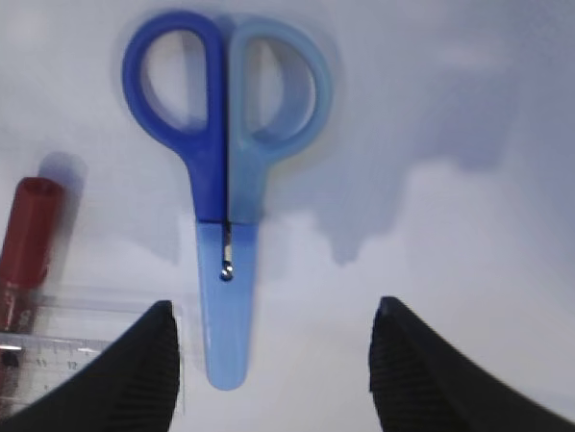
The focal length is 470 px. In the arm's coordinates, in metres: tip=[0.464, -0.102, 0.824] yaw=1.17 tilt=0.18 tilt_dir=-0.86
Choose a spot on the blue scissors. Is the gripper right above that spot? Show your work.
Blue scissors: pixel (228, 163)
Where the gripper would land: (277, 239)
Offset right in the image ≈ -0.014 m
Offset up in the image ≈ 0.027 m
Image right, in the arm's axes = (cos(yaw), sin(yaw)) = (cos(1.17), sin(1.17)) = (0.390, 0.921)
Image up, in the arm's axes = (-sin(yaw), cos(yaw)) = (-0.921, 0.390)
Move = offset right · image right + offset up · image up = -0.014 · (0.390, 0.921) + 0.027 · (-0.921, 0.390) = (-0.030, -0.002) m
Target = tip + move = (0.464, -0.102) + (-0.030, -0.002) = (0.434, -0.104) m
Length of the move = √((-0.030)² + (-0.002)²) = 0.030 m
Lined up (within 0.02 m)? 0.030 ≥ 0.02, so no
